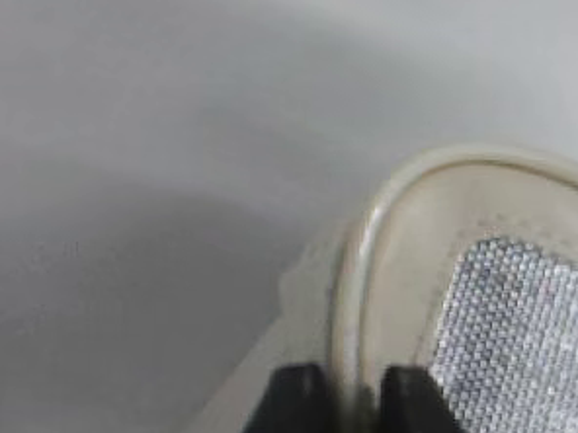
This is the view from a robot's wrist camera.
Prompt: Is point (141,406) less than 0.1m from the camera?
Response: No

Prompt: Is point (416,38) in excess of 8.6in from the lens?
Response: Yes

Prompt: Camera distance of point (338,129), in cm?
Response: Measured from the camera, point (338,129) is 28.7cm away.

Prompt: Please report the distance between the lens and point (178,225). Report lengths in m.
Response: Point (178,225) appears at a camera distance of 0.265m.

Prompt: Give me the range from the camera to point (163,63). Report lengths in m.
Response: From the lens, point (163,63) is about 0.281m away.

